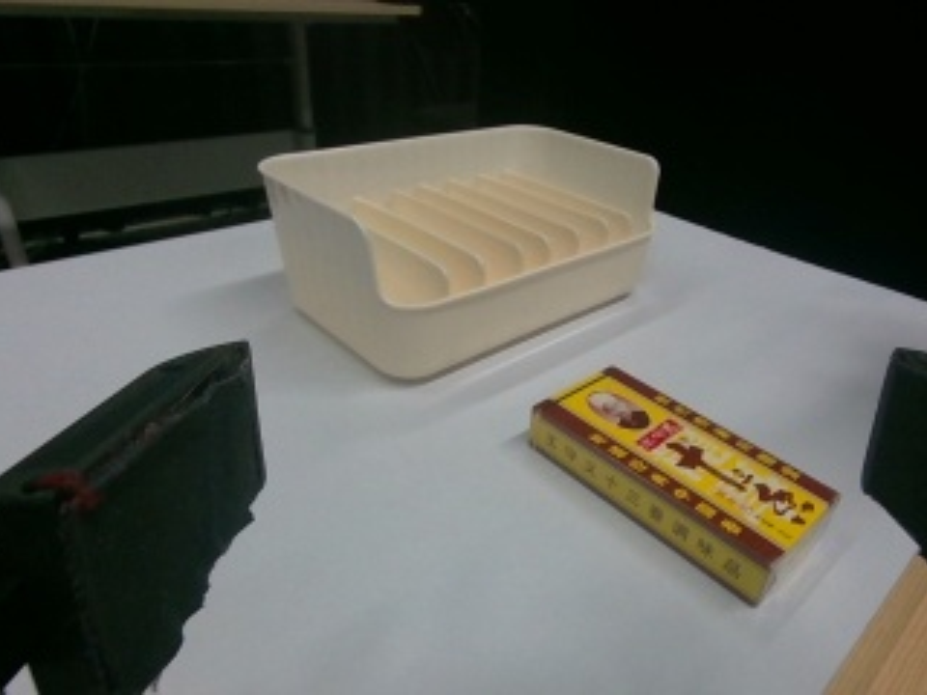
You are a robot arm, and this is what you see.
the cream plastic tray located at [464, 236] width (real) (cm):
24.3
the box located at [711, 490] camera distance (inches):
9.8
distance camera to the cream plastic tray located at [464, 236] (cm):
37.7
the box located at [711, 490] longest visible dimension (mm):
118
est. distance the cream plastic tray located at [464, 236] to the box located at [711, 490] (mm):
207
